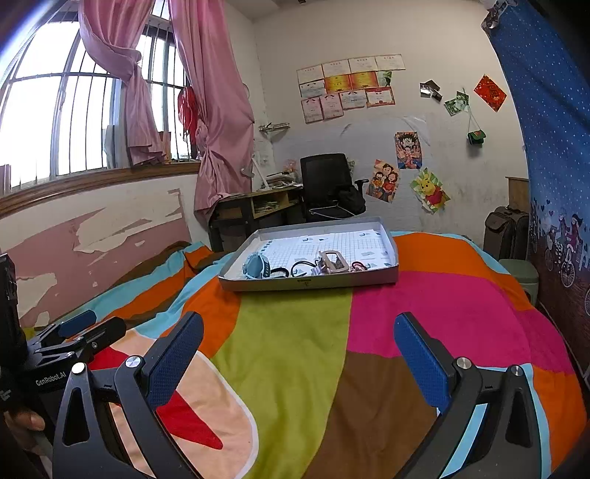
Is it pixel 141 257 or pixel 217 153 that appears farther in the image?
pixel 217 153

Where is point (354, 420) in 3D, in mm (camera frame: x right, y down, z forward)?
(61, 187, 186)

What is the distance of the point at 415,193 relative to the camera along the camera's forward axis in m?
1.92

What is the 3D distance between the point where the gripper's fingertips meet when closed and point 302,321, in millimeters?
244

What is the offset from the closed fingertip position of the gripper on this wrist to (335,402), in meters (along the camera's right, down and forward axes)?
(0.042, 0.144, 0.087)

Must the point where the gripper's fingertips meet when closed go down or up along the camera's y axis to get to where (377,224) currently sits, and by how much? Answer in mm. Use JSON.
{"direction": "up", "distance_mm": 99}

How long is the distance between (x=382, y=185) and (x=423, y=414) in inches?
83.32

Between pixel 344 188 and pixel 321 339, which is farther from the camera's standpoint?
pixel 344 188

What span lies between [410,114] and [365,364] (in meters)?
2.27

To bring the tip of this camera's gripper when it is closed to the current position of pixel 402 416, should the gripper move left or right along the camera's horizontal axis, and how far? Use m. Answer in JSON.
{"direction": "right", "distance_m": 0.112}

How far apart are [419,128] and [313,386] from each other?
228.0 centimetres

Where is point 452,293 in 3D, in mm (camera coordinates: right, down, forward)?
(260, 78, 314)

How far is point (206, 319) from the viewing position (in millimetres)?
383

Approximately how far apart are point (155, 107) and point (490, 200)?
292.7cm

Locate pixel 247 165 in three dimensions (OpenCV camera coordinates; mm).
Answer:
(-437, -698, 1805)

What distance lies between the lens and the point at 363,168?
2034mm

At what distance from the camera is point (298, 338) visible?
332mm

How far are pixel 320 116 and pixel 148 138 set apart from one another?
1681 mm

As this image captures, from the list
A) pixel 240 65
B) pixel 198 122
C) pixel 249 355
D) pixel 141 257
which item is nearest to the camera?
pixel 249 355

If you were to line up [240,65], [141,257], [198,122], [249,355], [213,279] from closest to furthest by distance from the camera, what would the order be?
1. [249,355]
2. [213,279]
3. [141,257]
4. [198,122]
5. [240,65]

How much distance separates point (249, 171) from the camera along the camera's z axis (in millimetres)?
1840

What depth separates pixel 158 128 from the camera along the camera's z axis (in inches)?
42.44

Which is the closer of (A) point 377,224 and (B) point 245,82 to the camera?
(A) point 377,224

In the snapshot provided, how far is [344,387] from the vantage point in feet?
0.78

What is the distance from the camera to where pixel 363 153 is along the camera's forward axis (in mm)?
1991

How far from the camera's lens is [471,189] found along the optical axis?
66.11 inches

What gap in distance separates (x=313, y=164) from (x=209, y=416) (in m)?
2.05
